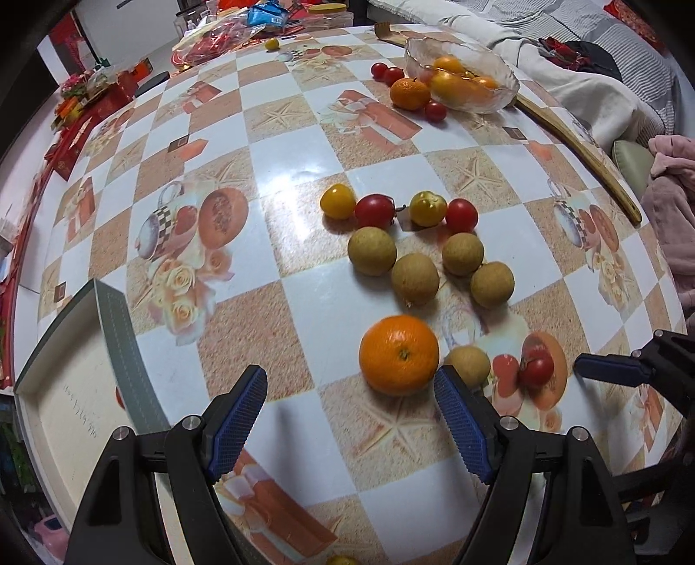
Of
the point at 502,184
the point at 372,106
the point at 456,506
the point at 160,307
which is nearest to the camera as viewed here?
the point at 456,506

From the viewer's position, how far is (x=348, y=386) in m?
0.14

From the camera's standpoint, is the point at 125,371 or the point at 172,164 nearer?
the point at 125,371

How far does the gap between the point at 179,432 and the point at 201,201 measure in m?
0.17

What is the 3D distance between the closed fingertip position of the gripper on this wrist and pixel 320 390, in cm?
2.4

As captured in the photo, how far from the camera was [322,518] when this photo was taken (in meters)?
0.12

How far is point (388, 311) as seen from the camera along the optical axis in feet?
0.50

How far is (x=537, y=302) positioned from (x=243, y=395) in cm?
18.2

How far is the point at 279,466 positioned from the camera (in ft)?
0.41

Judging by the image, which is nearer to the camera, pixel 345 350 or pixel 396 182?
pixel 345 350

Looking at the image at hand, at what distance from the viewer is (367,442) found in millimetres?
130

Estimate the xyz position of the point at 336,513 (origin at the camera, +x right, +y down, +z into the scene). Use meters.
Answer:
(-0.008, 0.124, 0.117)

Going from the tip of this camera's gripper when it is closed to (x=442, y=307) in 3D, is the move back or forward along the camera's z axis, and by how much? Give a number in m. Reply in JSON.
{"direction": "forward", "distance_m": 0.021}

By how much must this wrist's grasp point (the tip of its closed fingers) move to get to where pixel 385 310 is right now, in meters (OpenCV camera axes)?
(0.020, -0.027, 0.021)

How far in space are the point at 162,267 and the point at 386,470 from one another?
0.657 ft

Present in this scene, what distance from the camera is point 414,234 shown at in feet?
0.54

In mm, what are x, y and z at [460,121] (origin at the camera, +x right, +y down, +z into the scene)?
(107, -171, 204)

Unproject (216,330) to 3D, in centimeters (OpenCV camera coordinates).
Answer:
(-8.2, 2.1, 14.8)

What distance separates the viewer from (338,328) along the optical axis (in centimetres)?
14.9

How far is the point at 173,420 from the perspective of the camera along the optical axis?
131 mm

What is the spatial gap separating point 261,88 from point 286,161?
0.486 ft

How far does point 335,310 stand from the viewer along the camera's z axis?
0.497ft

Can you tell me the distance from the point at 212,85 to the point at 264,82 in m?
0.09

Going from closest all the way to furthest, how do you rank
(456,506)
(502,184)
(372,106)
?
(456,506) → (502,184) → (372,106)

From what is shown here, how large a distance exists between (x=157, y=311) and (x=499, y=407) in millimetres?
231

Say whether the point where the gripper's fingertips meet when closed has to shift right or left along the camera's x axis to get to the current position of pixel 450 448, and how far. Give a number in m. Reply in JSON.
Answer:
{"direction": "right", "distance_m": 0.057}
